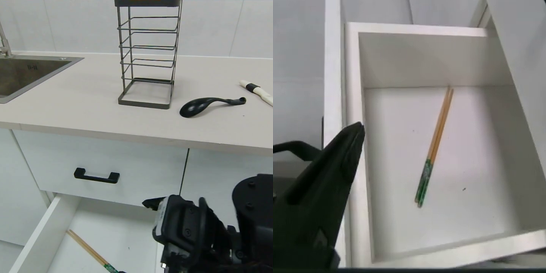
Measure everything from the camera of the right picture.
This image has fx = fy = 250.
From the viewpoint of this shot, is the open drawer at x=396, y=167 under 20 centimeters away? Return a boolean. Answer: false
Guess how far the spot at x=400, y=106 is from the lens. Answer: roughly 47.0 centimeters
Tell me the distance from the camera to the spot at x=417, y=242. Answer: roughly 37.9 centimeters
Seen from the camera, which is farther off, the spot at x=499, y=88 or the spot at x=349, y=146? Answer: the spot at x=499, y=88
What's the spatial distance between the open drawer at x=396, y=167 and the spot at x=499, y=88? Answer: roughly 26.8 centimeters
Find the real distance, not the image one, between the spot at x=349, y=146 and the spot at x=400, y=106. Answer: roughly 36.8 centimeters
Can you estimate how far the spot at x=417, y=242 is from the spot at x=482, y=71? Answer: roughly 32.2 centimeters
